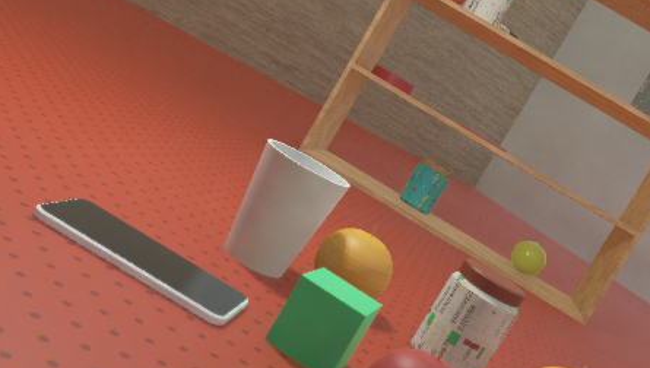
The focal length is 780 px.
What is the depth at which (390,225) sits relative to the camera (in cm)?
144.8

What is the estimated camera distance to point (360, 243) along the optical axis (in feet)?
2.51

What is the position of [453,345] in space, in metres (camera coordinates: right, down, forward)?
(0.121, 0.153, 0.727)

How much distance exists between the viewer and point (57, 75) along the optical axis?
3.614ft

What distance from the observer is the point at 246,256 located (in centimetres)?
73.6

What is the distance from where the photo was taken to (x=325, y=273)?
0.62m

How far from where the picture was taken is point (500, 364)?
902 millimetres

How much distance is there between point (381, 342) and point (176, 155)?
0.42m

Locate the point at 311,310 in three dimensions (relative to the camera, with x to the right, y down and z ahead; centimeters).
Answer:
(-0.9, 9.4, 58.0)

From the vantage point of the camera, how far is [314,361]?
579mm

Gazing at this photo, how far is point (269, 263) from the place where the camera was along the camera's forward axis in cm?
73.8

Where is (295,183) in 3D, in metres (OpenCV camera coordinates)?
(-0.026, -0.001, 0.713)

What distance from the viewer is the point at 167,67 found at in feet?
6.08
